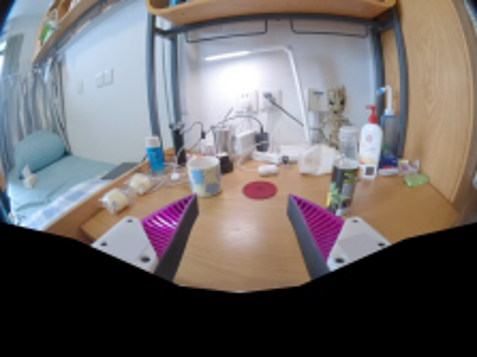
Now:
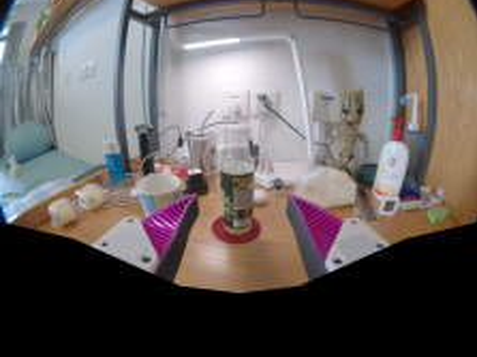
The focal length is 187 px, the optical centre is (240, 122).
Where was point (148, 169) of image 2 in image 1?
[182, 158]
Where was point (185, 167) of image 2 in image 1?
[211, 154]
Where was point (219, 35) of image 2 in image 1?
[229, 46]
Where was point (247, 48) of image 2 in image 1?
[253, 57]
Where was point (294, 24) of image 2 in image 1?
[289, 35]
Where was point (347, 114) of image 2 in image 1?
[333, 105]
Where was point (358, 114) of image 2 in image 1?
[341, 104]
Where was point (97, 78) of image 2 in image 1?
[116, 85]
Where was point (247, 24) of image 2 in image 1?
[252, 36]
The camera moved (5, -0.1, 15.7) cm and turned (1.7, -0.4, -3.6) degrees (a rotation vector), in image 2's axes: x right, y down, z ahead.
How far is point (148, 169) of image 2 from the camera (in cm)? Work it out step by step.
In image 1: (182, 158)
Lens distortion: too large to triangulate
Depth ~ 47.3 cm
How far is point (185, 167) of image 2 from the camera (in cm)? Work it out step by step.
In image 1: (211, 154)
Lens distortion: small
Without the rotation = (211, 154) rotated by (-1.7, 0.4, 3.6) degrees = (210, 158)
Disparity in x = 210 - 185 = 25 px
Pixels from centre = 210 - 240 = -30 px
Depth = (focal length * move right - pixels from centre * move ahead) / disparity = (187 * 5 - (-30) * 15.7) / 25 = (935 - (-471)) / 25 = 1406 / 25 = 56.2 cm
